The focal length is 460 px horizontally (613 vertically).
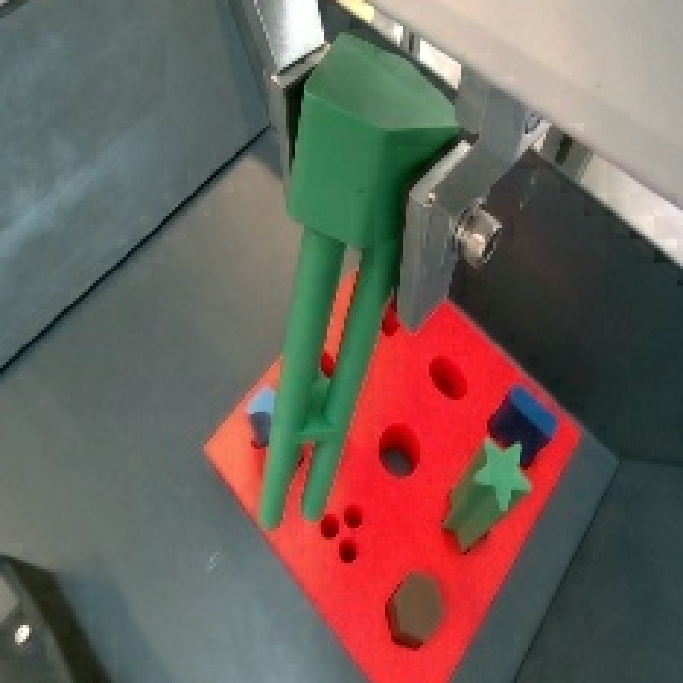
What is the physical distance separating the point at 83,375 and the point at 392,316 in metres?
0.317

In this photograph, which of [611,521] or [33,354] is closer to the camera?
[611,521]

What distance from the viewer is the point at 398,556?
1.161ft

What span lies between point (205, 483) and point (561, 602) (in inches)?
12.62

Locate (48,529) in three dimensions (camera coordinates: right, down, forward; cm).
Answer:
(-26.4, 12.7, 40.9)

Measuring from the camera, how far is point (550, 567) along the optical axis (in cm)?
39.6

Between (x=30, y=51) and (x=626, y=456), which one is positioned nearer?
(x=626, y=456)

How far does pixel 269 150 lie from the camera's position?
57.5 centimetres

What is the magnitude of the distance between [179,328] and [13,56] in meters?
0.259

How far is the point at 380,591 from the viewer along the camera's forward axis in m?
0.345

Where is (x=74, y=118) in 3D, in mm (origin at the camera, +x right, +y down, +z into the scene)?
(-284, -178, 477)

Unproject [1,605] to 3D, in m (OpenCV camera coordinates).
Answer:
(-0.288, 0.168, 0.386)

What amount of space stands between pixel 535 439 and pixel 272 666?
0.250 metres

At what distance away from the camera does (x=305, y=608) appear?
1.268 ft

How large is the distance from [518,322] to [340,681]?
0.299m

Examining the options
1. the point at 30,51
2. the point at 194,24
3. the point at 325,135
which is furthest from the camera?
the point at 194,24

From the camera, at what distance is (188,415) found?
44.8 cm

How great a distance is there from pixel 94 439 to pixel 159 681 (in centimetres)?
17.8

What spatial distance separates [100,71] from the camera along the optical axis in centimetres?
48.6

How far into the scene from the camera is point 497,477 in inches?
10.78

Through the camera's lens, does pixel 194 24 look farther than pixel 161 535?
Yes

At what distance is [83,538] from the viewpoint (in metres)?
0.406

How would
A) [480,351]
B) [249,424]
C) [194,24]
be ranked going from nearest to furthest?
[249,424] < [480,351] < [194,24]
